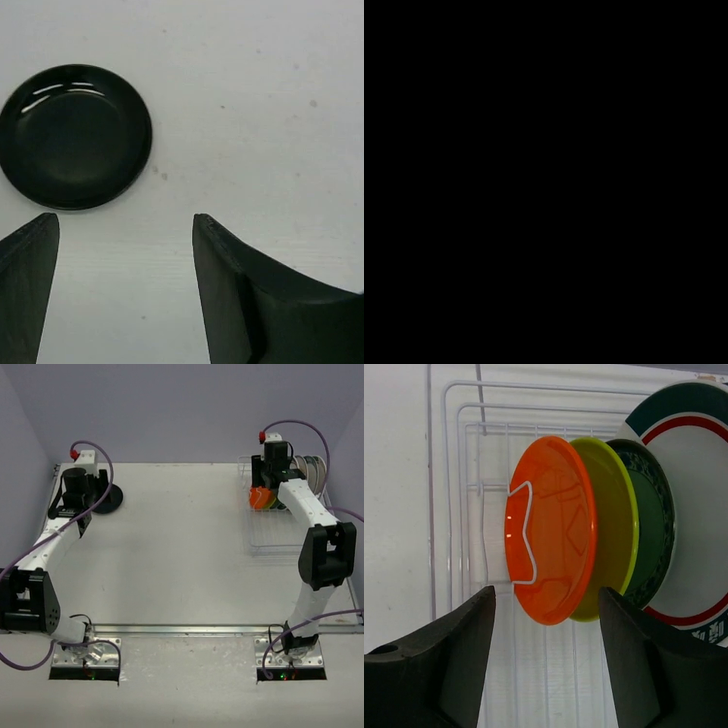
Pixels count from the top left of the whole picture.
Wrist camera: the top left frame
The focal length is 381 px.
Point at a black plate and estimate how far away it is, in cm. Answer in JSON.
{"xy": [75, 135], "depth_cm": 37.2}
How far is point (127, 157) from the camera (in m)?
0.364
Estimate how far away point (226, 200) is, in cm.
36.4
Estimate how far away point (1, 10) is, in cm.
41.9
